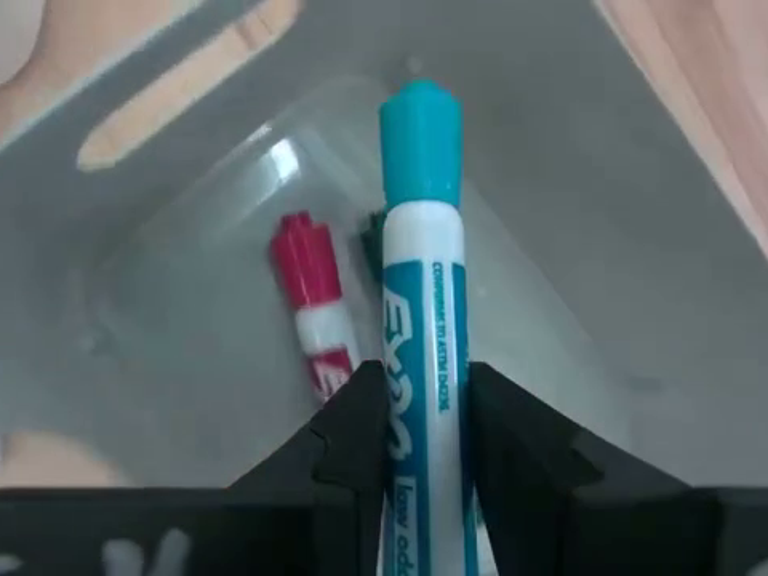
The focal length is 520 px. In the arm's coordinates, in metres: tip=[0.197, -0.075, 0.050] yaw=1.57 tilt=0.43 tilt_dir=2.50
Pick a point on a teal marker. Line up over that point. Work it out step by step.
Teal marker: at (421, 272)
Spot straight below the gripper: (426, 378)
Error right in the image ~ -0.006 m
Error up in the image ~ 0.022 m
Image right, in the arm's axes = (cos(yaw), sin(yaw)) = (cos(1.57), sin(1.57)) = (0.001, 1.000)
Image up, in the arm's axes = (-sin(yaw), cos(yaw)) = (-1.000, 0.001)
Move = error right * image right + error up * image up = -0.006 * (0.001, 1.000) + 0.022 * (-1.000, 0.001) = (-0.022, -0.006) m
New position = tip + move = (0.197, -0.075) + (-0.022, -0.006) = (0.175, -0.081) m
Length of the move = sqrt((-0.022)**2 + (-0.006)**2) = 0.023 m
Lined up already (within 0.02 m)? 0.023 >= 0.02, so no
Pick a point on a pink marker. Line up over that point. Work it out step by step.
Pink marker: at (311, 304)
Spot straight below the gripper: (426, 378)
Error right in the image ~ -0.016 m
Error up in the image ~ 0.013 m
Image right, in the arm's axes = (cos(yaw), sin(yaw)) = (cos(1.57), sin(1.57)) = (0.001, 1.000)
Image up, in the arm's axes = (-sin(yaw), cos(yaw)) = (-1.000, 0.001)
Move = error right * image right + error up * image up = -0.016 * (0.001, 1.000) + 0.013 * (-1.000, 0.001) = (-0.013, -0.016) m
New position = tip + move = (0.197, -0.075) + (-0.013, -0.016) = (0.184, -0.091) m
Length of the move = sqrt((-0.013)**2 + (-0.016)**2) = 0.021 m
Lined up already (within 0.02 m)? 0.021 >= 0.02, so no
